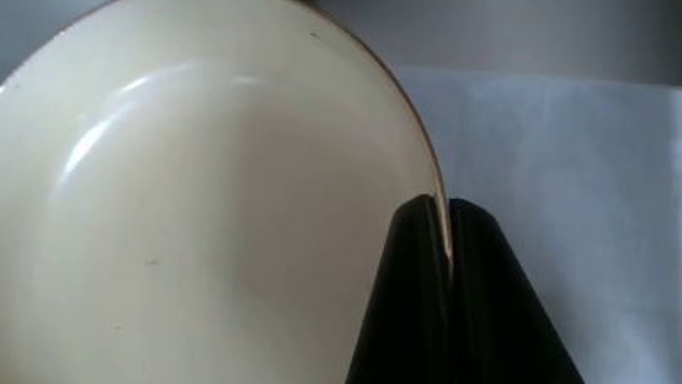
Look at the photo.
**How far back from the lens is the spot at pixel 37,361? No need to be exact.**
7 inches, roughly.

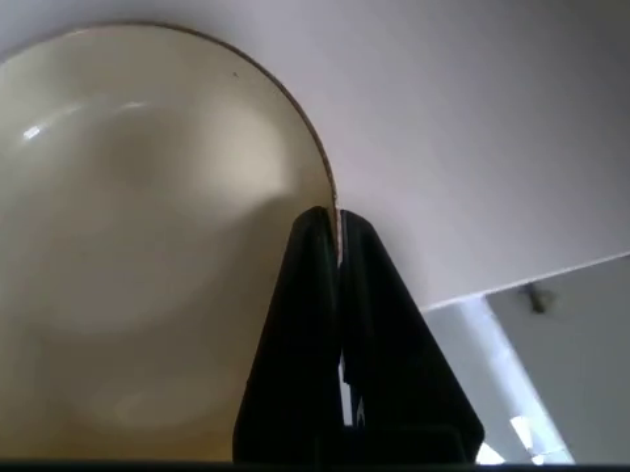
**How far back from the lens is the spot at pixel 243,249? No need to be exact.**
6 inches, roughly.

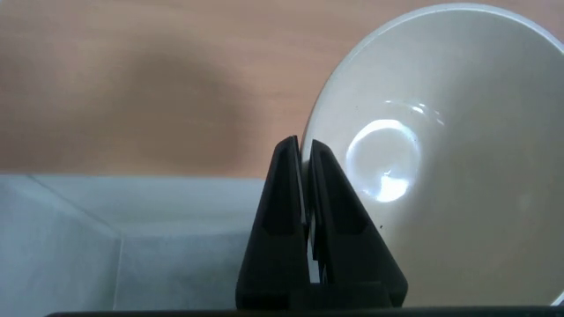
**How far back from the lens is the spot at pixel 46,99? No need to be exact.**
10 inches, roughly.

